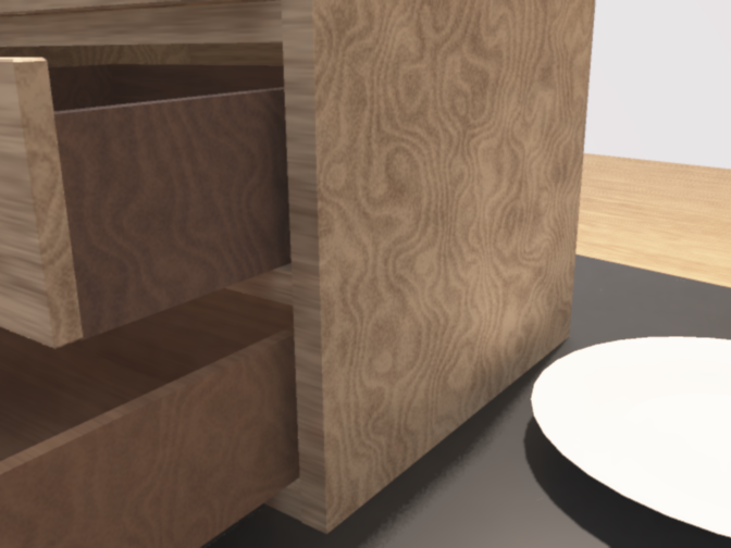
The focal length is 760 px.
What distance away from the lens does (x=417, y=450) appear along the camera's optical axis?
1.474 ft

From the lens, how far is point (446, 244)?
435 mm

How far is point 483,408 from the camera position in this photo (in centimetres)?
51.4

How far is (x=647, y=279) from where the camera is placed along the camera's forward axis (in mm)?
771

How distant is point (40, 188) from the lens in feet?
0.819

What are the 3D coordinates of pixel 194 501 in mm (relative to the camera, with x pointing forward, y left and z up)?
(340, 77, -103)

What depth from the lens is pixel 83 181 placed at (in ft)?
0.869

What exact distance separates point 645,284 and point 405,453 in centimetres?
41.7

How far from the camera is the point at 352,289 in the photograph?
366 mm

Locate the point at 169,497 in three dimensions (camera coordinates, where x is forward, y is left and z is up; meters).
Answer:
(0.326, 0.085, -0.097)

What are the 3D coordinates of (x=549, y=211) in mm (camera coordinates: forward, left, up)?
(552, -131, 45)

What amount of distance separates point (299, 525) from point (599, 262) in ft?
1.772

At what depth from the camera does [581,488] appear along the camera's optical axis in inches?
16.73

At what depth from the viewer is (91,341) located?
54.9cm

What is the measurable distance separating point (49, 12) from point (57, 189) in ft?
0.678
